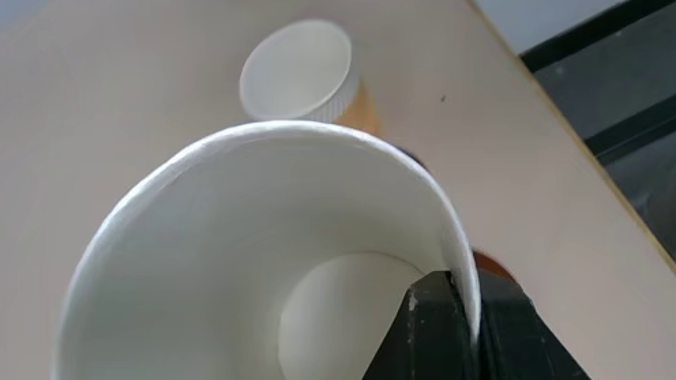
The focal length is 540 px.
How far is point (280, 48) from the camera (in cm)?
31.2
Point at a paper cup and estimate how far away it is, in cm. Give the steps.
Pixel: (301, 75)
Endpoints: (246, 65), (362, 79)
Span in pixels = sqrt((362 - 246)^2 + (79 - 65)^2) = 117 px
Physical span: about 7.0 cm
Depth = focal length * physical span / span in pixels = 540 * 7.0 / 117 = 32.3 cm
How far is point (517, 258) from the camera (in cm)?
31.0
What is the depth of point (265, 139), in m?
0.076
